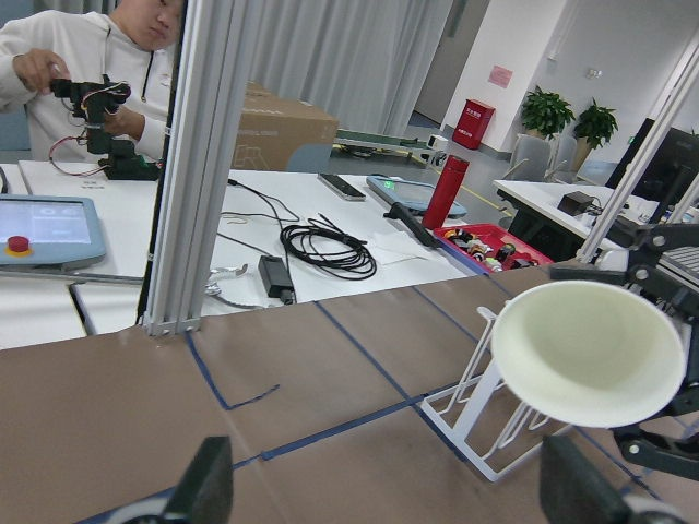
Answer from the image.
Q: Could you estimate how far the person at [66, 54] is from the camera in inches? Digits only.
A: 52.4
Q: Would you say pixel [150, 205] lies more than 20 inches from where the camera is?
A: Yep.
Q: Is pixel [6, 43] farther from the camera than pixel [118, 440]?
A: Yep.
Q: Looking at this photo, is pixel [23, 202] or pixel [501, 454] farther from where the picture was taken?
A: pixel [23, 202]
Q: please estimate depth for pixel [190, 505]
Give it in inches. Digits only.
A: 4.3
